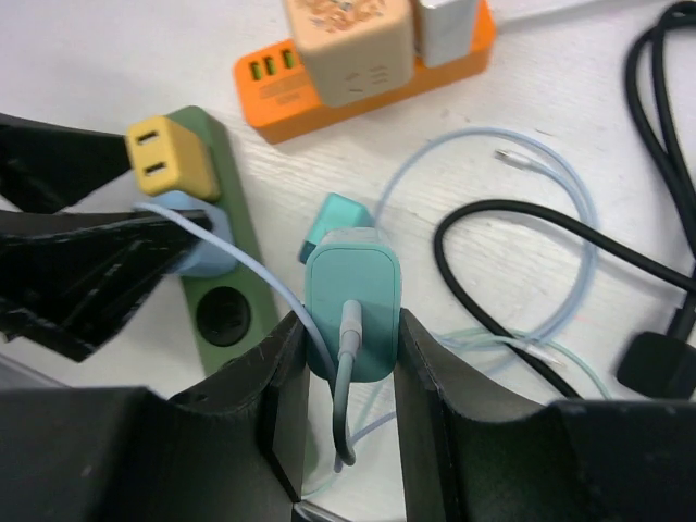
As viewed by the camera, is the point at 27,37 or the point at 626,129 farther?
the point at 27,37

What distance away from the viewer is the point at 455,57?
0.24 meters

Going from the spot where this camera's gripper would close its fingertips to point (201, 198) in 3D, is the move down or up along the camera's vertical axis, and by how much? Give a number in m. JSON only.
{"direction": "up", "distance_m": 0.057}

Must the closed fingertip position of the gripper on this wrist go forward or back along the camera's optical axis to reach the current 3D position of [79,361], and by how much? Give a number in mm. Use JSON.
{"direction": "forward", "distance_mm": 37}

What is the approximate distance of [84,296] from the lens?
17.9 cm

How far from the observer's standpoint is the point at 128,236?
0.608 feet

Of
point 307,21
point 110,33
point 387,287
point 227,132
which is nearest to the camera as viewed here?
point 387,287

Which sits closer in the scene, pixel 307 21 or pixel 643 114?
pixel 307 21

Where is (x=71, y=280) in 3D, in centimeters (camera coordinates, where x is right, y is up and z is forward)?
(-12.0, -0.5, 17.8)

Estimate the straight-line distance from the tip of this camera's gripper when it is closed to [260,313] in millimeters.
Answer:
125

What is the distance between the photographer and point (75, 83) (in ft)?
1.06

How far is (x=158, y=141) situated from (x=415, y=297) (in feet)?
0.56

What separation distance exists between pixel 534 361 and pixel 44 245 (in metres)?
0.25

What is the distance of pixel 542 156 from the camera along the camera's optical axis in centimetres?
26.3

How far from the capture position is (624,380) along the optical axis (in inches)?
9.28

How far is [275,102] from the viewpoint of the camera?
0.859ft

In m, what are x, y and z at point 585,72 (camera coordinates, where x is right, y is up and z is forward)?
(0.142, 0.121, 0.262)

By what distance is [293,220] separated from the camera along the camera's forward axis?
288mm

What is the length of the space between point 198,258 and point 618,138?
0.25 metres

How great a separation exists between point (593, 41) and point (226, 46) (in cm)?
24.4

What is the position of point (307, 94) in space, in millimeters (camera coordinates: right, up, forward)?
(-30, 105, 258)

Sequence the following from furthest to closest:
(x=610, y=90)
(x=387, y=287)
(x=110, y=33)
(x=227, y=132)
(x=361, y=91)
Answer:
(x=110, y=33)
(x=227, y=132)
(x=610, y=90)
(x=361, y=91)
(x=387, y=287)

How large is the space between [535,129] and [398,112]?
0.09m

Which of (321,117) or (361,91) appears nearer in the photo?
(361,91)

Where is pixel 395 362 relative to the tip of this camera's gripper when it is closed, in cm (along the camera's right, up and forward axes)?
(1.4, -1.2, -1.3)

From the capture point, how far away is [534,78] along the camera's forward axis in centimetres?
26.6

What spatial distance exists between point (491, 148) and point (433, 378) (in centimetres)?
21.7
